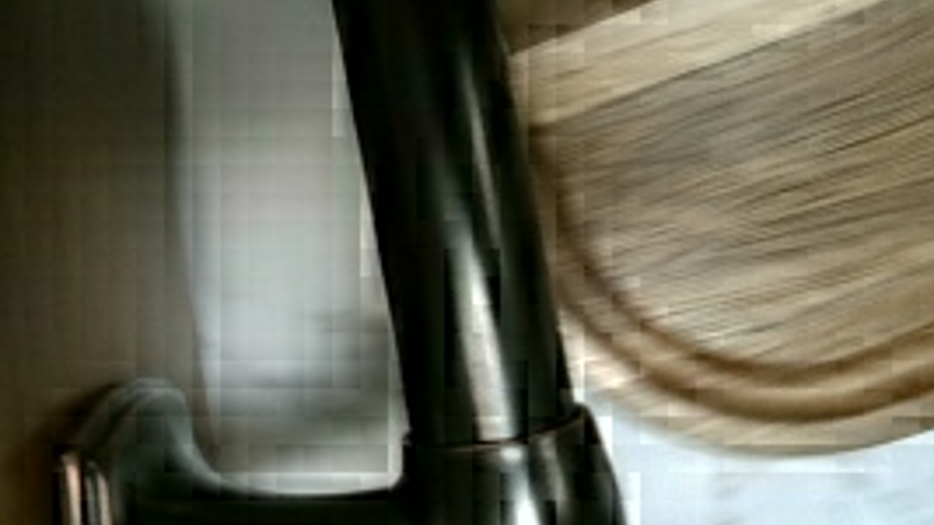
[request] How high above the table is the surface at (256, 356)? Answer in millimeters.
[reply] 0 mm.
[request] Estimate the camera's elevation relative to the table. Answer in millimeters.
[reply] 217 mm.
